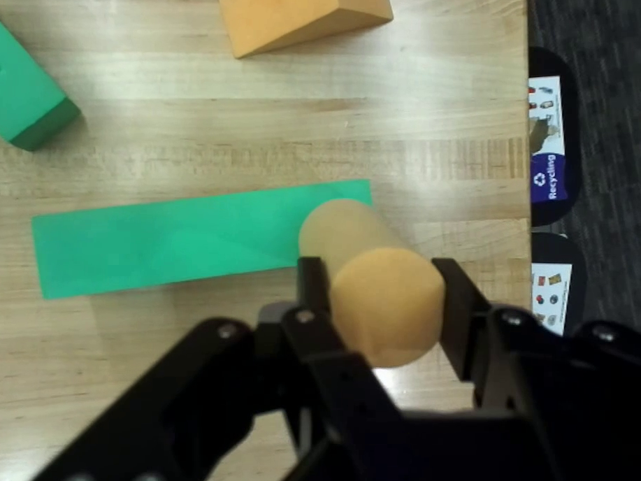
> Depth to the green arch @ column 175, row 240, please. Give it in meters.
The green arch @ column 175, row 240 sits about 0.222 m away.
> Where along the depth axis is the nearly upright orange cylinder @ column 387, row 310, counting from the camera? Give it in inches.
Close to 5.9 in.
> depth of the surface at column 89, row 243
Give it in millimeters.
The surface at column 89, row 243 sits about 214 mm away.
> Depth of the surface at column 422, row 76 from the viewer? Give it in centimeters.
Roughly 32.8 cm.
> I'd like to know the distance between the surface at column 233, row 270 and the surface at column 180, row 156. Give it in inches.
They're about 4.0 in apart.
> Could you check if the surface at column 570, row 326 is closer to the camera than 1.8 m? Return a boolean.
True
